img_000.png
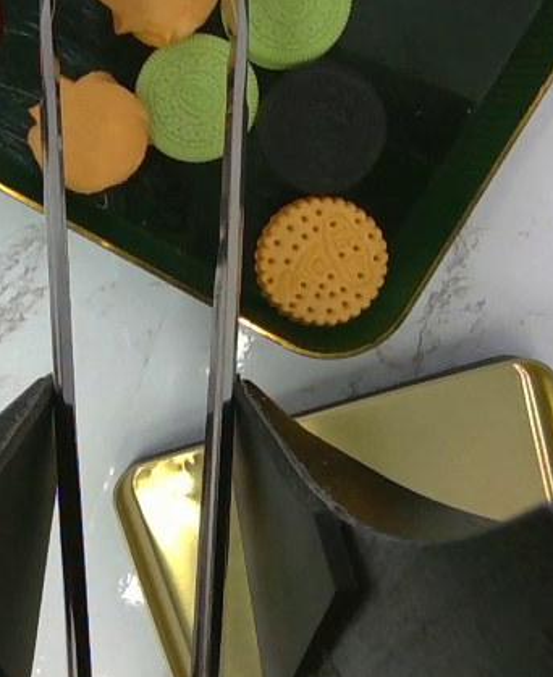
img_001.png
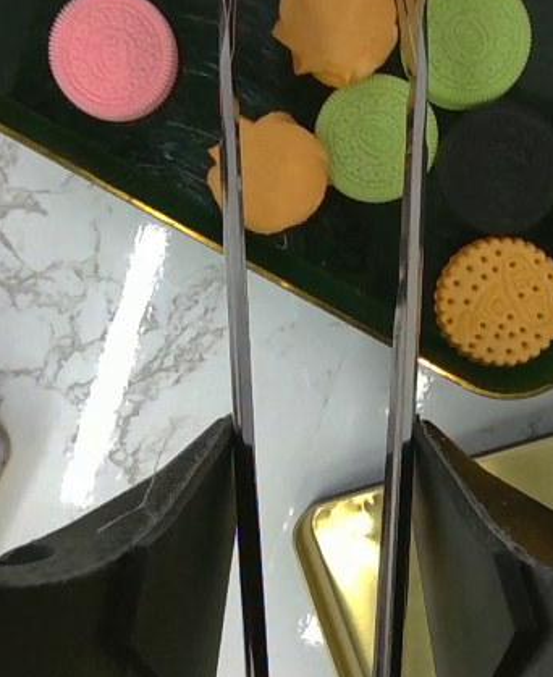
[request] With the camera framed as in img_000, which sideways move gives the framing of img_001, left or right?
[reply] left
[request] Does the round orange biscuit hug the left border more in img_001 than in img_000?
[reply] no
